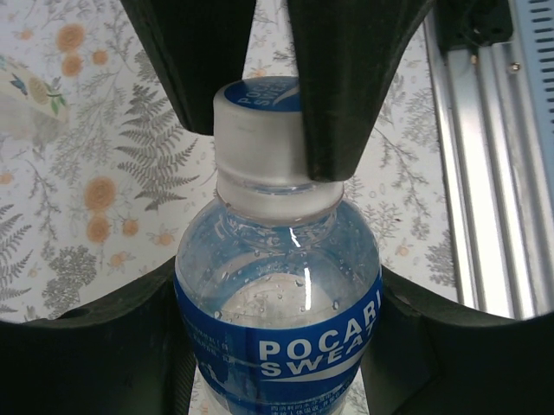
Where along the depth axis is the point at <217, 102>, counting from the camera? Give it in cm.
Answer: 7.1 cm
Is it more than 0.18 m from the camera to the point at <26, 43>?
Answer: yep
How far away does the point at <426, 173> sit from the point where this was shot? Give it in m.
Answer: 0.337 m
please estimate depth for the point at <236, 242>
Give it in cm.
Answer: 8.4 cm
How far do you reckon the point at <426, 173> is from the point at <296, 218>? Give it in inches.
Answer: 11.8 in
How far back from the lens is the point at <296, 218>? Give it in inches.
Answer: 3.1 in
